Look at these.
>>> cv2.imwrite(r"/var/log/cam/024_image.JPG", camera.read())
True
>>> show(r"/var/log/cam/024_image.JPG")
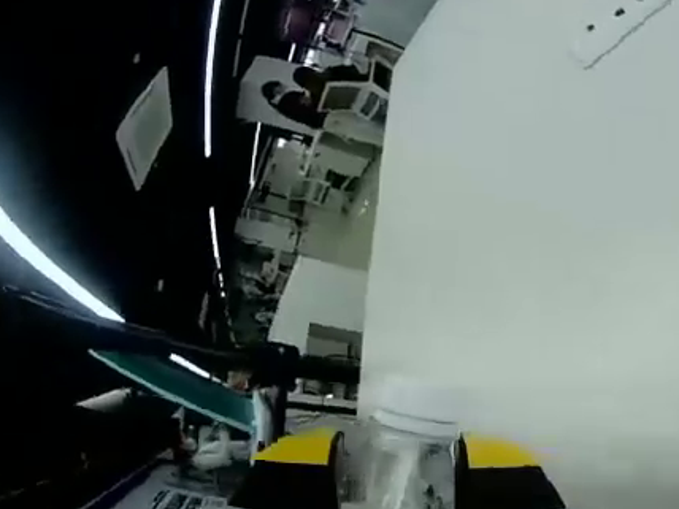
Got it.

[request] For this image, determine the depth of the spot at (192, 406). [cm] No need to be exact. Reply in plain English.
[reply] Close to 35 centimetres.
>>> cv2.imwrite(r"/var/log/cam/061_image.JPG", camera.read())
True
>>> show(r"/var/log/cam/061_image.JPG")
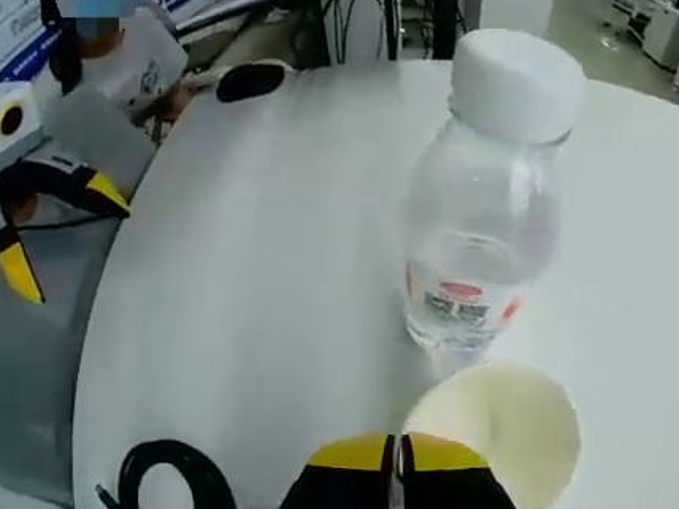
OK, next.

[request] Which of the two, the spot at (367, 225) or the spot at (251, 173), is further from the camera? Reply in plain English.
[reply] The spot at (251, 173), it's more distant.
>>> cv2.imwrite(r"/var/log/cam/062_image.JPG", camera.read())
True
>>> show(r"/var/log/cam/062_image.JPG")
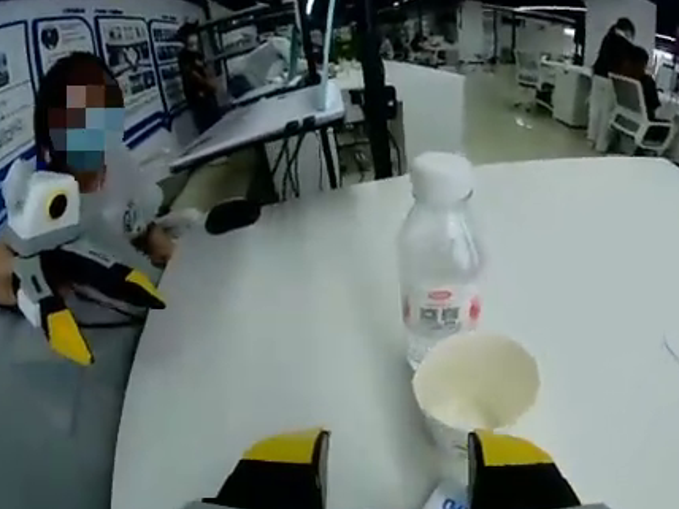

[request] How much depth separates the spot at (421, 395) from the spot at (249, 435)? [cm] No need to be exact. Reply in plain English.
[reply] Around 8 centimetres deeper.
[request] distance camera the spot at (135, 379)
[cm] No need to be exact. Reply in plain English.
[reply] It's roughly 31 centimetres from the lens.
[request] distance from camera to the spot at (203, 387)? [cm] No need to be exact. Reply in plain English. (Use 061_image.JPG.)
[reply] Around 21 centimetres.
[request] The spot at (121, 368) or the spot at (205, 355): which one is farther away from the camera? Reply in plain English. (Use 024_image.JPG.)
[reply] The spot at (205, 355) is further.
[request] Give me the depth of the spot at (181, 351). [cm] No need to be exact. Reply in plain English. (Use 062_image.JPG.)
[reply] The camera is 33 centimetres from the spot at (181, 351).
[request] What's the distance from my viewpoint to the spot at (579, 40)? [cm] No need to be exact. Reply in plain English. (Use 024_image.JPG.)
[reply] Somewhere near 18 centimetres.
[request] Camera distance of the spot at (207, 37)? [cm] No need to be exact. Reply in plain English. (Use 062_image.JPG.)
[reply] 368 centimetres.
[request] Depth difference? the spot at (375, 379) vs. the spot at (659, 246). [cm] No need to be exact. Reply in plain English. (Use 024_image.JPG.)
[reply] 32 centimetres behind.
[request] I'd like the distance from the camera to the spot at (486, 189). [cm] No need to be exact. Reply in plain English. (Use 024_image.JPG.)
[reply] It's 29 centimetres away.
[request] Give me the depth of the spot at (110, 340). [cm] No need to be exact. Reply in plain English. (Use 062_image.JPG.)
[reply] 33 centimetres, roughly.
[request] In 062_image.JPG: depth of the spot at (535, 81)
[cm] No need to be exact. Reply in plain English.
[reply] I'd estimate 354 centimetres.
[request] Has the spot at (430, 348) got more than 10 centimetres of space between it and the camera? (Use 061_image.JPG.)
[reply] yes
